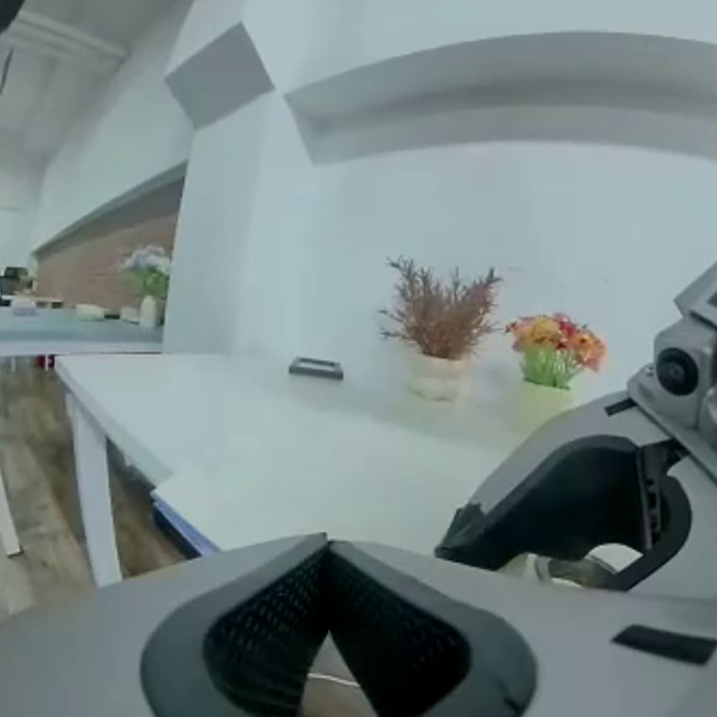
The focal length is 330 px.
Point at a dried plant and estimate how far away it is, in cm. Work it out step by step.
Pixel: (439, 316)
Endpoints: (394, 301), (490, 318)
Size in pixels = sqrt((490 - 394)**2 + (318 - 301)**2) = 97 px
Physical size ~ 19.2 cm
Distance = focal length * physical size / size in pixels = 330 * 19.2 / 97 = 65.3 cm
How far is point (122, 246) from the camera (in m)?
1.74
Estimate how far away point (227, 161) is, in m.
0.81
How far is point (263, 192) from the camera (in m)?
0.76
